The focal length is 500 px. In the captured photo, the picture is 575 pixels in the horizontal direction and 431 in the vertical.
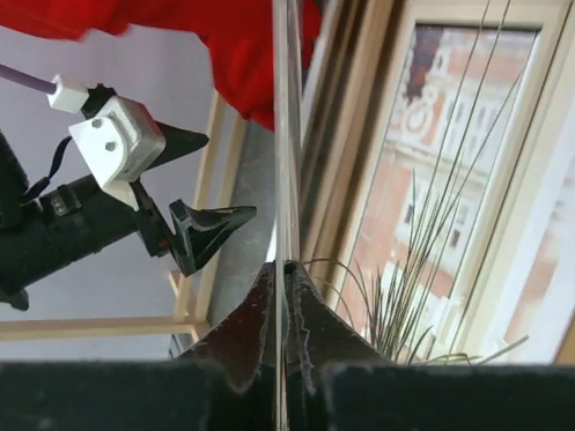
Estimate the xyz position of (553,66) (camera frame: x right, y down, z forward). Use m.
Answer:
(0.126, -0.071, 0.235)

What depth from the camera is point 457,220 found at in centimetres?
28.2

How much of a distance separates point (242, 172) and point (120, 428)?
562 millimetres

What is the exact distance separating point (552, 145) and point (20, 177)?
0.329 meters

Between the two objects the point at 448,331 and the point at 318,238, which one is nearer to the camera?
the point at 448,331

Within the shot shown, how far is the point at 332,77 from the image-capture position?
0.415 m

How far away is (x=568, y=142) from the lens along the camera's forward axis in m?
0.226

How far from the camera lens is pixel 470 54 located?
0.927ft

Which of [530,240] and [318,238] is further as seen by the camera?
[318,238]

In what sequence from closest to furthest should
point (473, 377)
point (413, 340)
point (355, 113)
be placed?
point (473, 377) < point (413, 340) < point (355, 113)

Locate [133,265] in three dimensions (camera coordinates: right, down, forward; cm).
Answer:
(-22.7, 7.4, 73.9)

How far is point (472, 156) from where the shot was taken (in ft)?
0.906

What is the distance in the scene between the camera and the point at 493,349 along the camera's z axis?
255 mm

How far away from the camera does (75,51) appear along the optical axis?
0.582 metres

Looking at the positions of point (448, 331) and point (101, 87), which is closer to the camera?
point (448, 331)

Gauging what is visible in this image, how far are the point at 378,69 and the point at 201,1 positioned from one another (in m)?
0.141

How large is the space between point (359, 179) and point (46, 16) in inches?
9.12

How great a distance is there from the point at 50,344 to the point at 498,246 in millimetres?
681

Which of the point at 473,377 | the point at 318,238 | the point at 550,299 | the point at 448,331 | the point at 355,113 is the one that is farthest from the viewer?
the point at 318,238

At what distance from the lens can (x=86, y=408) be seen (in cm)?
3.2

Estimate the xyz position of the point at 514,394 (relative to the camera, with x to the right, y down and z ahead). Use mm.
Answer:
(15, 12, 33)

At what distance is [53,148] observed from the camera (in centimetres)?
61.1

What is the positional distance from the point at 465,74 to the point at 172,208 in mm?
210
